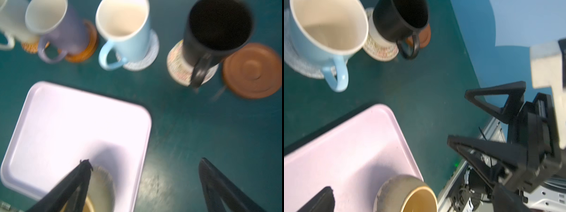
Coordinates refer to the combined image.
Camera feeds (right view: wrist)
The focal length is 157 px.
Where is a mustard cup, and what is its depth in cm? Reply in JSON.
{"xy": [405, 201], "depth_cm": 23.8}
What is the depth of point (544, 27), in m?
0.457
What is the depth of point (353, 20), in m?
0.222
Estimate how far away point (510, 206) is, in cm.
7.4
